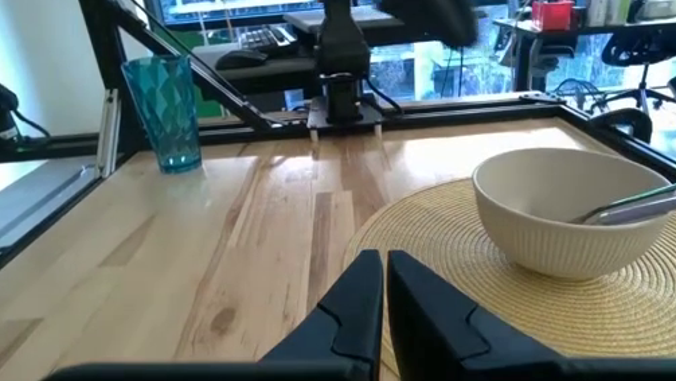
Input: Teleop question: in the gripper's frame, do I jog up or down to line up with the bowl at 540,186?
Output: down
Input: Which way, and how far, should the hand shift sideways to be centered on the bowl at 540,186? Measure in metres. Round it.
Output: 0.17 to the right
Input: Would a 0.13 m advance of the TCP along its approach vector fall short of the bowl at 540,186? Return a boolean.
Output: true
